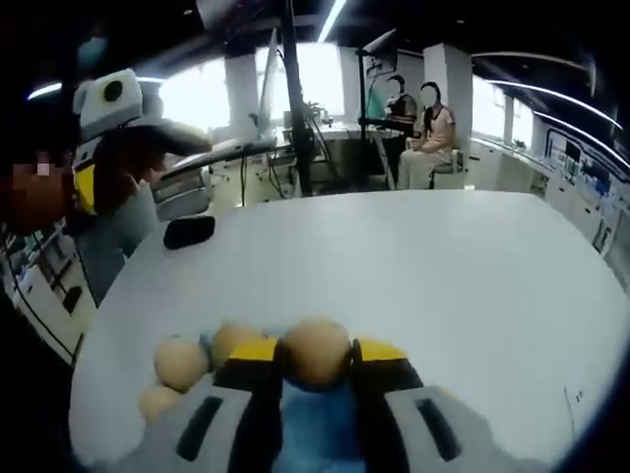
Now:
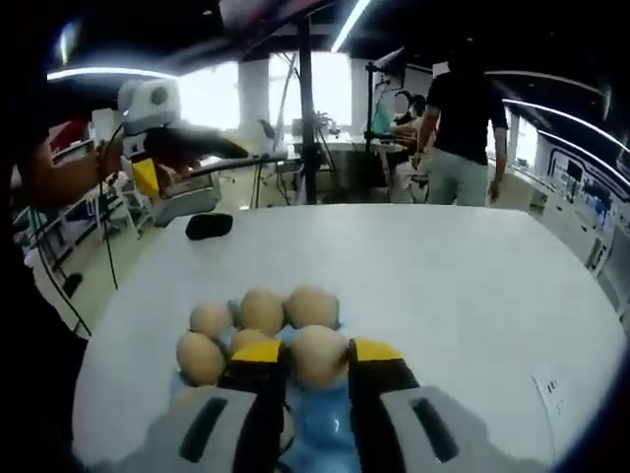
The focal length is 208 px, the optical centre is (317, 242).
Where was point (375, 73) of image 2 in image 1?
[365, 57]
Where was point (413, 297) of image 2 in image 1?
[438, 306]
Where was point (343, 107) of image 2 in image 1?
[334, 97]
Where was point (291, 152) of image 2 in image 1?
[280, 139]
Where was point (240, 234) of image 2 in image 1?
[225, 237]
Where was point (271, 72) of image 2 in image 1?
[258, 66]
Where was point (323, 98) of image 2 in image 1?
[313, 89]
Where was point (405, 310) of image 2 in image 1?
[429, 326]
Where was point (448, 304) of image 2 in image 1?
[477, 312]
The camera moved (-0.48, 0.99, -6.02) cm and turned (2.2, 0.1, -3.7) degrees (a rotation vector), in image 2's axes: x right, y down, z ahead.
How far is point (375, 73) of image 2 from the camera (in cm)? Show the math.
Same point in image 1: (365, 57)
Lens distortion: too large to triangulate
Depth by eye: about 120.4 cm
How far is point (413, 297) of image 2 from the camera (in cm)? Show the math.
Same point in image 1: (438, 306)
Lens distortion: too large to triangulate
Depth by eye: about 23.1 cm
